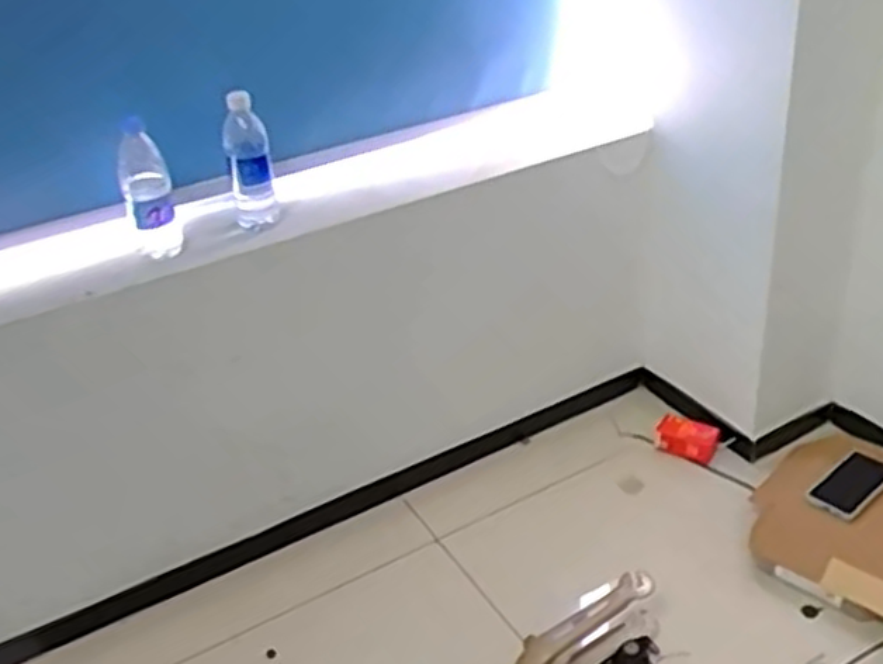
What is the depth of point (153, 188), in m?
1.200
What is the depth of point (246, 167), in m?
1.265
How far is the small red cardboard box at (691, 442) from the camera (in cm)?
168.2
